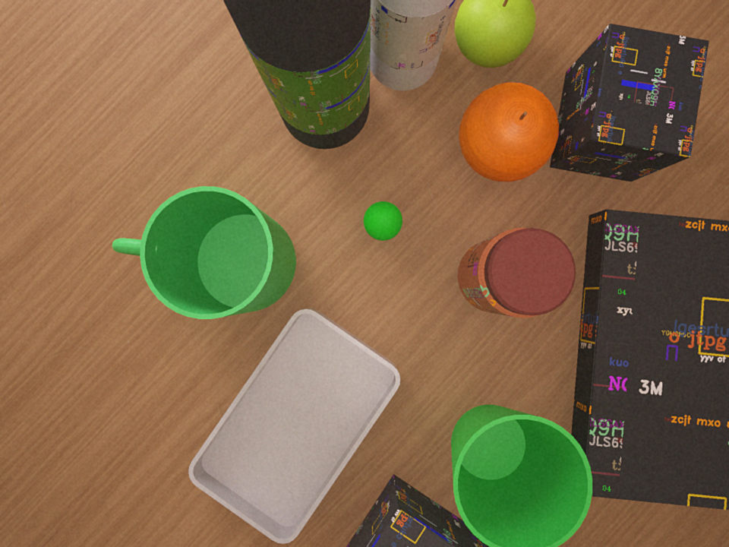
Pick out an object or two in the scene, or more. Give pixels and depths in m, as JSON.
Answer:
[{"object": "ball", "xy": [383, 220], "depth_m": 0.392}, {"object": "jar", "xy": [518, 273], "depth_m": 0.319}]

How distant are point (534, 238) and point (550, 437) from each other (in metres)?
0.15

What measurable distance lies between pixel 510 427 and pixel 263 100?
1.125 ft

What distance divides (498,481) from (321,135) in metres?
0.31

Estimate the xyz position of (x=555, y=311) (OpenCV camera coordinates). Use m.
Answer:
(0.160, 0.032, 0.421)

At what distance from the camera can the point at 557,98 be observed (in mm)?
427

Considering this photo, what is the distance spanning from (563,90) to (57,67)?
1.413ft

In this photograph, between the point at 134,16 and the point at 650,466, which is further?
the point at 134,16

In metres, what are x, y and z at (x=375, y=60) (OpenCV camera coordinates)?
(0.009, -0.168, 0.398)

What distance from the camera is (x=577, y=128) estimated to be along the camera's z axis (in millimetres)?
375

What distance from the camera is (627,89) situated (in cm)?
34.6

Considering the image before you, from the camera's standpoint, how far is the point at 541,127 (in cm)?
35.9

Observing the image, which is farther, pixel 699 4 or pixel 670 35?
pixel 699 4

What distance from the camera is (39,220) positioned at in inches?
16.76

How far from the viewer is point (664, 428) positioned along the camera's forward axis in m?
0.39

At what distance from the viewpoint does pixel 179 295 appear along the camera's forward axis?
0.35 metres

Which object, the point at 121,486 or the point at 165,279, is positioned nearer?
the point at 165,279

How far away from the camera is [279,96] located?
1.079 feet
